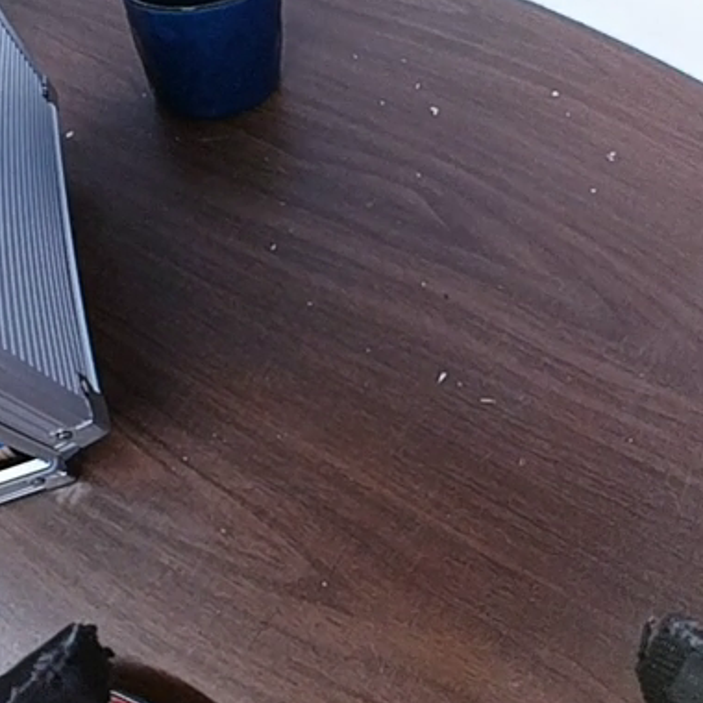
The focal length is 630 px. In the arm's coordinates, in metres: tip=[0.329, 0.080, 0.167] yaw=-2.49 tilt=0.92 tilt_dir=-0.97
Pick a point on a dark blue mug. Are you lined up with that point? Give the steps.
Dark blue mug: pixel (187, 19)
Going straight down, the gripper lands at: (352, 654)
Error right in the picture ≈ -0.085 m
Error up in the picture ≈ 0.272 m
Picture right, in the arm's axes = (cos(yaw), sin(yaw)) = (cos(-2.49), sin(-2.49)) = (-0.795, -0.606)
Picture up, in the arm's axes = (-sin(yaw), cos(yaw)) = (0.606, -0.795)
Move = error right × picture right + error up × picture up = -0.085 × (-0.795, -0.606) + 0.272 × (0.606, -0.795) = (0.232, -0.165) m
New position = tip + move = (0.329, 0.080) + (0.232, -0.165) = (0.561, -0.085) m
Length of the move = √(0.232² + (-0.165)²) = 0.285 m
Lined up (within 0.02 m)? 0.285 ≥ 0.02, so no
